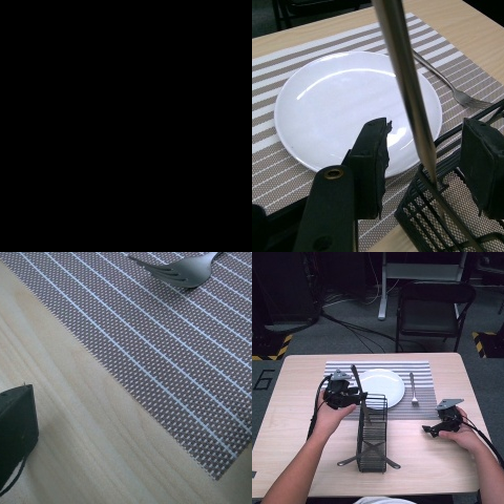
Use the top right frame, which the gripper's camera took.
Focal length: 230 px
Give the depth of the basket at (436,221) relative to the camera.
22.1cm
Tell me: point (288,117) or point (387,212), which is nearer the camera?
Point (387,212)
Between point (483,55) and point (483,102), what's closest to the camera?
Point (483,102)
Please report the distance between the lens and point (328,25).
40.7cm
Depth of point (291,174) from the viewer?
25.1cm
Range to point (398,188)?
24.6cm
